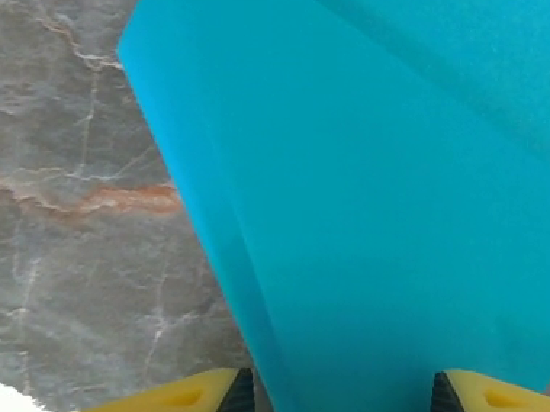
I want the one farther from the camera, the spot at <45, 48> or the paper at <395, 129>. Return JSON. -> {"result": "spot at <45, 48>"}
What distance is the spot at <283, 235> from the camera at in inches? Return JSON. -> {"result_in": 4.0}
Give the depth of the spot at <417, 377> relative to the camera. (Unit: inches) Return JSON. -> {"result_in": 4.0}
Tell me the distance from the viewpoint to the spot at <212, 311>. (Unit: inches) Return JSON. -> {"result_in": 4.6}
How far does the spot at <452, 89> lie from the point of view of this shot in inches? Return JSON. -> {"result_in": 4.2}
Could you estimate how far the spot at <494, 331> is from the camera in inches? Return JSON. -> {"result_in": 4.0}
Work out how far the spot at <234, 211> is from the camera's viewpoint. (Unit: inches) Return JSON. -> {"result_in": 4.1}
